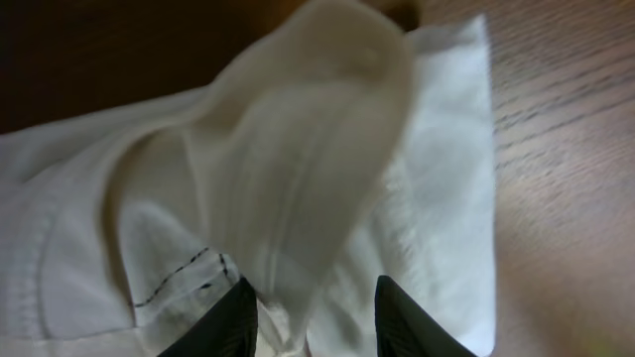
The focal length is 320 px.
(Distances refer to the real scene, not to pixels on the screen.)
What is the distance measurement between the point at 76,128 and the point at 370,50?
0.350 ft

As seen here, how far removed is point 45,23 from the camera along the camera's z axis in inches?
3.95

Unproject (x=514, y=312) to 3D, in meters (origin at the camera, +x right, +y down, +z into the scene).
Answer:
(0.119, 0.081, 0.194)

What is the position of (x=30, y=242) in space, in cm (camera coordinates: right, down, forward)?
(-10.7, 2.3, 11.8)

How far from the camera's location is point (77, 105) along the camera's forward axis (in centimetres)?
11.1

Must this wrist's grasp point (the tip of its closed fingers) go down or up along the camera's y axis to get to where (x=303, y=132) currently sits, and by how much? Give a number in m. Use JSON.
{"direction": "up", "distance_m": 0.050}

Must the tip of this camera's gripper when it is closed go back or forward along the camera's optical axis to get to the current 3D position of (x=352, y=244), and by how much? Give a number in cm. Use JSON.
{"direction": "forward", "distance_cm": 3.2}

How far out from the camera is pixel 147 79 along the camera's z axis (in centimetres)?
11.1

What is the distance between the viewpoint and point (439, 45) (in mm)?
110

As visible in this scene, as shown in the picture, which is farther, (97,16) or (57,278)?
(57,278)

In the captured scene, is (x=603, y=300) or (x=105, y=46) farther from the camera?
(x=603, y=300)

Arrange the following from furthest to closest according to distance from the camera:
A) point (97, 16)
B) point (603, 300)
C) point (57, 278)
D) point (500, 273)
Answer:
point (603, 300)
point (500, 273)
point (57, 278)
point (97, 16)

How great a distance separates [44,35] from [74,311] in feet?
0.344

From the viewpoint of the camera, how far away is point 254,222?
12.2cm

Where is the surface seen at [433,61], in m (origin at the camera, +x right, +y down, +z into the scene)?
(0.039, -0.040, 0.110)

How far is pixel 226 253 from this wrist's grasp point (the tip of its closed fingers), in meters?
0.048

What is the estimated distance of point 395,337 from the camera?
0.073 m

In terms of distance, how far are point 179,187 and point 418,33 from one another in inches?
4.05

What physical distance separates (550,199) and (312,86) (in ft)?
0.450

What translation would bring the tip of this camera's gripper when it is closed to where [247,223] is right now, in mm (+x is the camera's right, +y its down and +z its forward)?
(-26, -17, 27)

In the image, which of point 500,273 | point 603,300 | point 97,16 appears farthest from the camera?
point 603,300

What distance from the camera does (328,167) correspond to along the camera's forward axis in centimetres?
11.7

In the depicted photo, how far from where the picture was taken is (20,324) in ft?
0.420

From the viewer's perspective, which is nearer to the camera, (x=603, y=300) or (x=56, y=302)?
(x=56, y=302)

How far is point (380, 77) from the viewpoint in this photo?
113 millimetres

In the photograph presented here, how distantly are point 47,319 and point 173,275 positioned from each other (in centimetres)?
5.4

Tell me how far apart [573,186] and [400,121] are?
0.378ft
